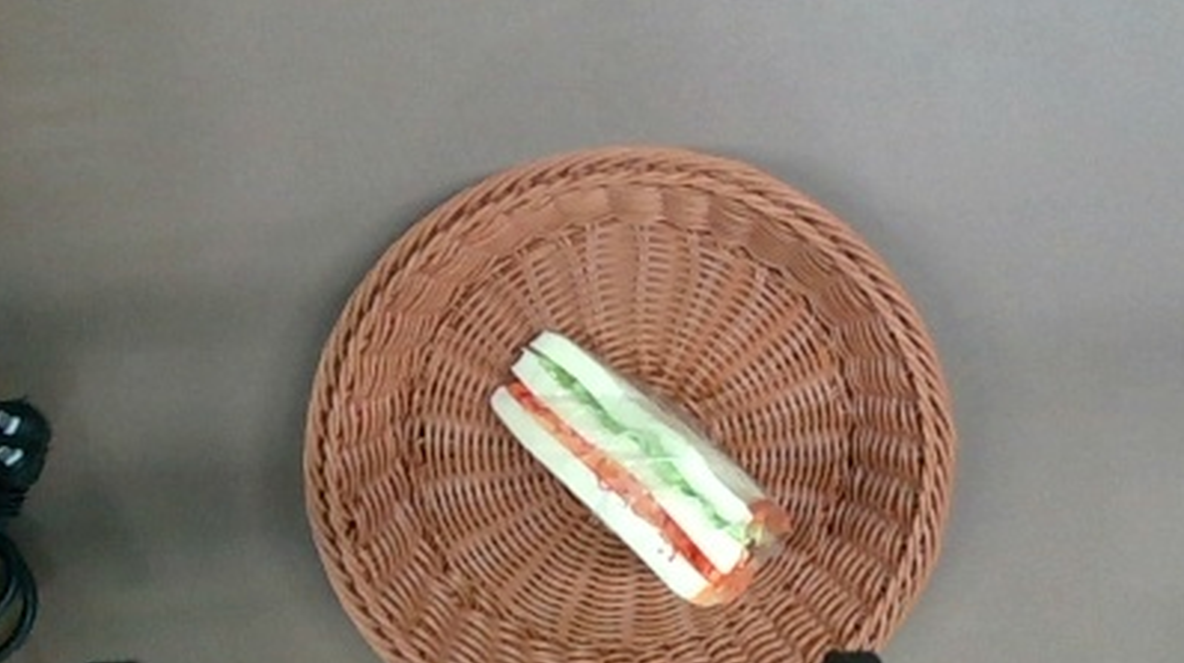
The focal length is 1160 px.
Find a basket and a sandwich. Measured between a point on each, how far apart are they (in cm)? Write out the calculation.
Basket: at (450, 599), depth ≈ 56.5 cm
Sandwich: at (635, 465), depth ≈ 48.2 cm
Offset across the image ≈ 12.0 cm
Depth offset = 56.5 − 48.2 = 8.3 cm
Total distance = √(offset across the image² + depth offset²) = √(12.0² + 8.3²) = 14.6 cm
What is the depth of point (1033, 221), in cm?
56.5
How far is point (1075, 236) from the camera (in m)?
0.567
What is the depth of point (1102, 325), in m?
0.577
